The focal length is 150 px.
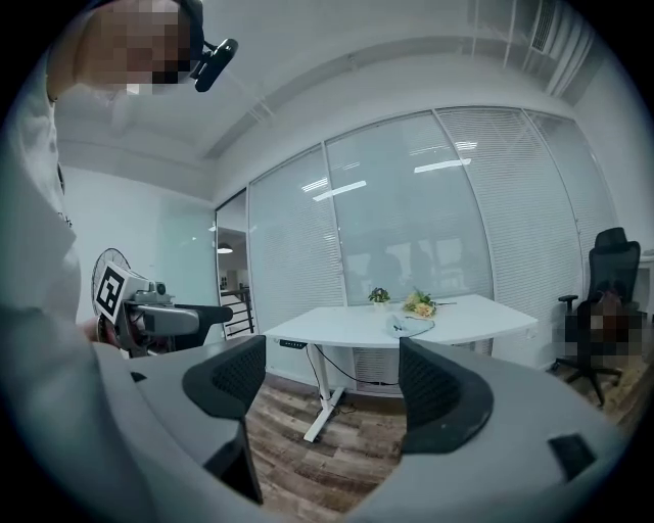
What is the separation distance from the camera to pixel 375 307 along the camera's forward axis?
0.869 m

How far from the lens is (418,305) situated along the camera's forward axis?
674 mm

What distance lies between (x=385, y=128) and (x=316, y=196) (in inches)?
34.92

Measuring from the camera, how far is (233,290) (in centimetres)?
204.1

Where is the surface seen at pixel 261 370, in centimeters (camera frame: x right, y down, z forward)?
(-3.9, 6.3, 7.6)

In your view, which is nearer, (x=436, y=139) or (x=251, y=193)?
(x=436, y=139)

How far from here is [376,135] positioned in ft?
3.568

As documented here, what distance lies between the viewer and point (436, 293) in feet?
2.998

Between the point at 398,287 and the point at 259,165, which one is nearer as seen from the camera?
the point at 398,287

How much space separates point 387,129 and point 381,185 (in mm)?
577

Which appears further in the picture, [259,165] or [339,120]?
[259,165]

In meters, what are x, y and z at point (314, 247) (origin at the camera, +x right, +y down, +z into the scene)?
(-0.120, -0.131, 1.313)

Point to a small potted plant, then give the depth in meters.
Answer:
[380, 297], 0.835 meters

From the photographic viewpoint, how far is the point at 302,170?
1406mm

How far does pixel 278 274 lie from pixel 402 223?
118.3 centimetres

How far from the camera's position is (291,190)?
1452 mm

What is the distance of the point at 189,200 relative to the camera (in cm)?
175.3

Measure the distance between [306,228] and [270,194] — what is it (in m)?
0.673
